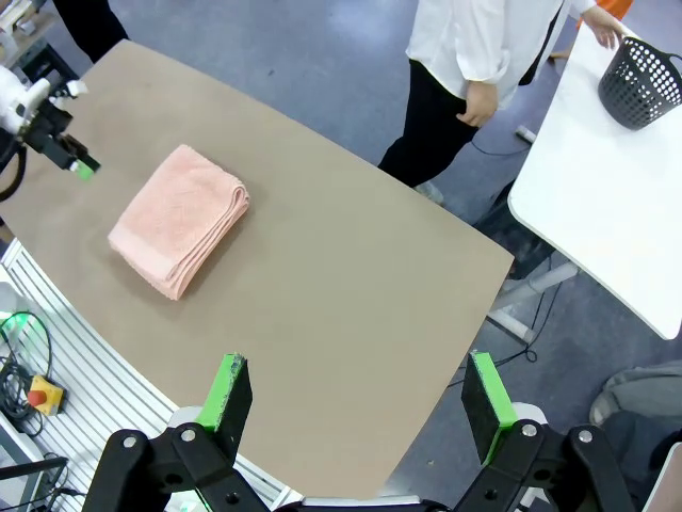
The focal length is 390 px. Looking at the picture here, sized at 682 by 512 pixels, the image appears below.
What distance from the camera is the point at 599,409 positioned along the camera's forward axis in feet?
4.68

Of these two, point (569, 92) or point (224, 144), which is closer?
point (224, 144)

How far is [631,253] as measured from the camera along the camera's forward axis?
756mm

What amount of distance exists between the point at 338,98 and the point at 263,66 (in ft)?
1.58

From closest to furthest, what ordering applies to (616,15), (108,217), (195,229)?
1. (195,229)
2. (108,217)
3. (616,15)

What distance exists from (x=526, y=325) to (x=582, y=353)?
1.155ft

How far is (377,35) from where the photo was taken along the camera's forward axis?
2028 millimetres

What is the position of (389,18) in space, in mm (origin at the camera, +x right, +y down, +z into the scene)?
(297, -1538, 2082)

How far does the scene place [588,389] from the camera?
1535mm

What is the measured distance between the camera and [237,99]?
0.81 metres

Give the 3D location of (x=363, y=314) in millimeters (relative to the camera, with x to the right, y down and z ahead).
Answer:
(38, 91, 683)

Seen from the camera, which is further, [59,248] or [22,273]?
[22,273]

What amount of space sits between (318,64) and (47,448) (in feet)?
6.87

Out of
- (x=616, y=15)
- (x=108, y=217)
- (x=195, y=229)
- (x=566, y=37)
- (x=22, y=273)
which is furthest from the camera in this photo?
(x=566, y=37)

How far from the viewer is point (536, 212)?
76.8 cm

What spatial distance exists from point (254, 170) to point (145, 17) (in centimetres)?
232.9

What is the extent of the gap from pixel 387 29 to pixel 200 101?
174.2cm

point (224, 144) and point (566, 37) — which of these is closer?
point (224, 144)

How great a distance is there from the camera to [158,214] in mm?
652

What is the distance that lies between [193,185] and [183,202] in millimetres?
38

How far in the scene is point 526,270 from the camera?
154.1 cm

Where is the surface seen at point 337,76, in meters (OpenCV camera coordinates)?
(-0.027, -1.005, 1.916)

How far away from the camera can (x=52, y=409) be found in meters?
0.68
